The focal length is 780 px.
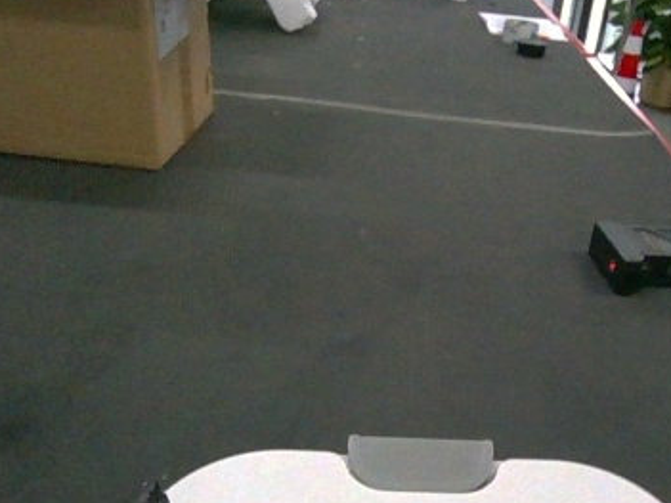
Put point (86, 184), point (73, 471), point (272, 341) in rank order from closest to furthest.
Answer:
point (73, 471)
point (272, 341)
point (86, 184)

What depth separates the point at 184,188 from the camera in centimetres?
101.5

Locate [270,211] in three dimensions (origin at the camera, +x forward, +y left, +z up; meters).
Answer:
(0.966, 0.077, 0.047)

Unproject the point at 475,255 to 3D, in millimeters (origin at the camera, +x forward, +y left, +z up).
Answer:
(895, -162, -4)

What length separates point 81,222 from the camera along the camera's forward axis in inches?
35.73

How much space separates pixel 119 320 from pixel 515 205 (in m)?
0.545

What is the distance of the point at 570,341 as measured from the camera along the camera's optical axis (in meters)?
0.734

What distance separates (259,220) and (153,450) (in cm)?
41.1

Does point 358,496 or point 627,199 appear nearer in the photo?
point 358,496

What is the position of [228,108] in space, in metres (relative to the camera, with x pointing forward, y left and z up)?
(1.311, 0.168, 0.228)

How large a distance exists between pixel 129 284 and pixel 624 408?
488mm

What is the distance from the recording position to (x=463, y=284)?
83.0cm

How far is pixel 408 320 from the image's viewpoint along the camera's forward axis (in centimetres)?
75.7

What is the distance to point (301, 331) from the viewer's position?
731mm

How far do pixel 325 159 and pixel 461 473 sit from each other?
84.9cm

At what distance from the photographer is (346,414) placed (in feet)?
2.039

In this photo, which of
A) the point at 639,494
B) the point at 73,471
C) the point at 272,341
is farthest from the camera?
the point at 272,341

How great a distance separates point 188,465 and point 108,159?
1.930ft

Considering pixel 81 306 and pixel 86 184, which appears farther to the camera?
pixel 86 184

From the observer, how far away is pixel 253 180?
1.050 metres

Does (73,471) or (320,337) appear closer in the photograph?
(73,471)

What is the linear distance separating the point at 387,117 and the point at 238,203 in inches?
17.48

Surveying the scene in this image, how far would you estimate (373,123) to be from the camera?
4.266 feet
